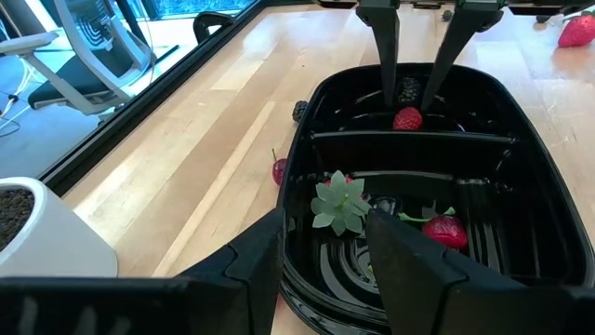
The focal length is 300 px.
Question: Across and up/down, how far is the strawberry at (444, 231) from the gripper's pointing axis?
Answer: 3.0 in right, 1.6 in down.

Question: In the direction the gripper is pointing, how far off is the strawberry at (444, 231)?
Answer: Approx. 2.4 in.

